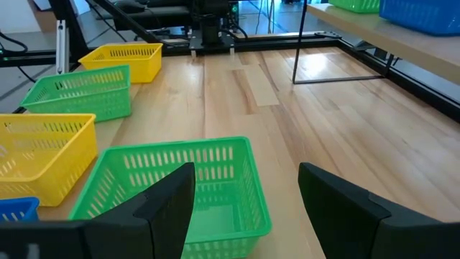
How much more forward travel do the fingers need to be level with the blue basket at (x=430, y=16)? 140 millimetres
The blue basket at (x=430, y=16), relative to the gripper: left side or right side? right
Please report the distance between the fingertips and the yellow basket at (x=48, y=150). 340 millimetres
